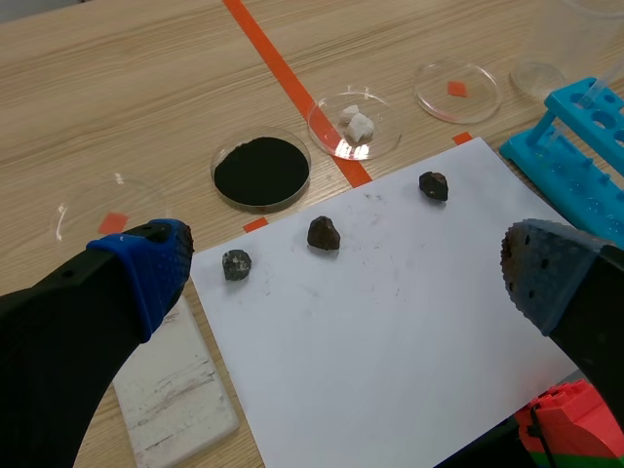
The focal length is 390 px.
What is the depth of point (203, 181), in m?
0.342
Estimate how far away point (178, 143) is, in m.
0.362
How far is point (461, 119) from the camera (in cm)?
38.5
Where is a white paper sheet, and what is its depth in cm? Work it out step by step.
Pixel: (390, 322)
Edge pixels: (353, 190), (459, 449)
Size in pixels = √((459 − 353)² + (449 − 190)²) = 280 px
Real size ≈ 21.2 cm
Depth = focal length × real size / size in pixels = 390 × 21.2 / 280 = 29.5 cm
